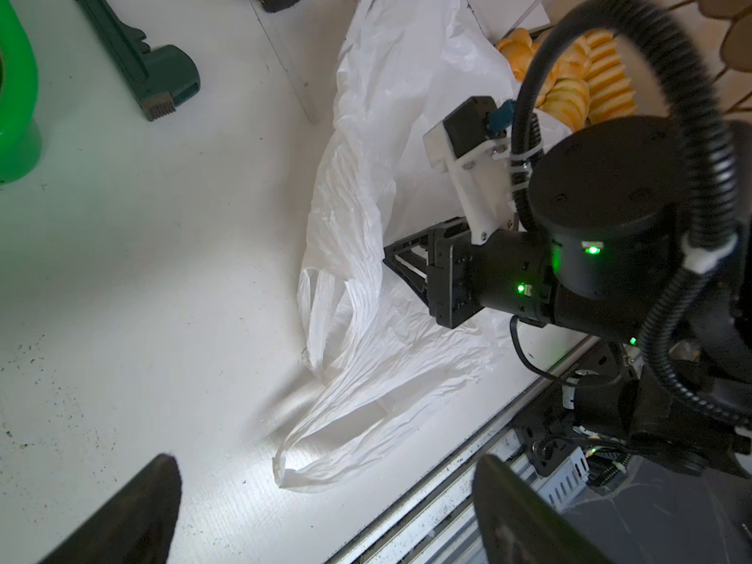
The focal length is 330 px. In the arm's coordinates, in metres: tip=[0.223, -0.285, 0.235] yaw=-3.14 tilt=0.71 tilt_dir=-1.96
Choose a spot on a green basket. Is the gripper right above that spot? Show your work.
Green basket: pixel (5, 138)
Going straight down, the gripper lands at: (250, 389)
Error right in the picture ~ -0.156 m
Error up in the picture ~ 0.148 m
Picture right, in the arm's axes = (cos(yaw), sin(yaw)) = (cos(-3.14), sin(-3.14)) = (-1.000, -0.002)
Picture up, in the arm's axes = (-sin(yaw), cos(yaw)) = (0.002, -1.000)
Move = error right * picture right + error up * picture up = -0.156 * (-1.000, -0.002) + 0.148 * (0.002, -1.000) = (0.156, -0.148) m
Goal = tip + move = (0.223, -0.285) + (0.156, -0.148) = (0.379, -0.433) m
Distance to move = sqrt(0.156**2 + (-0.148)**2) = 0.215 m
Lined up (within 0.02 m)? 0.215 >= 0.02, so no
